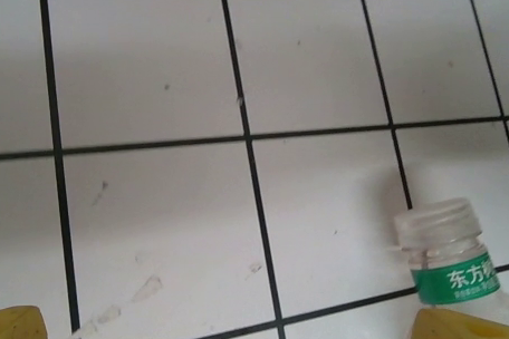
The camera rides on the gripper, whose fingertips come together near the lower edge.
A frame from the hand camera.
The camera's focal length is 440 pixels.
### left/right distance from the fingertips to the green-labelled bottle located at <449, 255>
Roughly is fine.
Best guess: 4 in right.

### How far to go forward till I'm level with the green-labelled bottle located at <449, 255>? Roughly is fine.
4 in from the fingertips.

